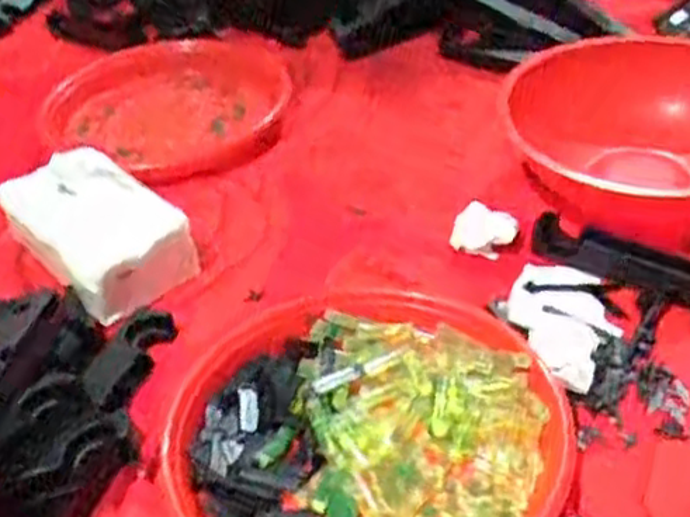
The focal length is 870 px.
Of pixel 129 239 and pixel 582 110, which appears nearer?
pixel 129 239

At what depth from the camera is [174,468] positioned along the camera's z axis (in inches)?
21.50

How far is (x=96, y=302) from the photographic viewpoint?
2.256 feet

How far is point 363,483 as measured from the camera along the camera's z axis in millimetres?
539

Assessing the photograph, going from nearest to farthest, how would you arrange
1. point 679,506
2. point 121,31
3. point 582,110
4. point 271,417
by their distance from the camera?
point 679,506
point 271,417
point 582,110
point 121,31

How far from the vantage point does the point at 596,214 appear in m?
0.788

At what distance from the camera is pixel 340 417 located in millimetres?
576

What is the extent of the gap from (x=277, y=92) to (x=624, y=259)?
1.376ft

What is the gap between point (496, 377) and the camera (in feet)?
1.948

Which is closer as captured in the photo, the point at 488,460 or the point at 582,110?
the point at 488,460

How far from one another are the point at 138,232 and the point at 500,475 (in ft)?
1.118

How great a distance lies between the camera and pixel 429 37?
1.038 m

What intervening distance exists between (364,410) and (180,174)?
13.64 inches

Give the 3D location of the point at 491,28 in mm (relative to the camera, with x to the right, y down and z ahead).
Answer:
(159, -250, 949)

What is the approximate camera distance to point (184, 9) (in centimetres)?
119.2

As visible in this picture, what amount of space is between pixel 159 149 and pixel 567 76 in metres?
0.437

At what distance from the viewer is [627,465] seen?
21.70 inches

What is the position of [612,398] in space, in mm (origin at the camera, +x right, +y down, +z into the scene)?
(181, 95, 589)

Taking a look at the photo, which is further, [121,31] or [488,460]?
[121,31]

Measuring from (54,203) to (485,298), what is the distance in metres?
0.353

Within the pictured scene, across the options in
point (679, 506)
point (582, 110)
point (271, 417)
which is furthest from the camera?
point (582, 110)

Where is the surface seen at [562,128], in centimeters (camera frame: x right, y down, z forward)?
(25.2, -15.0, 100.7)

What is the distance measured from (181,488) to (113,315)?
19.4cm
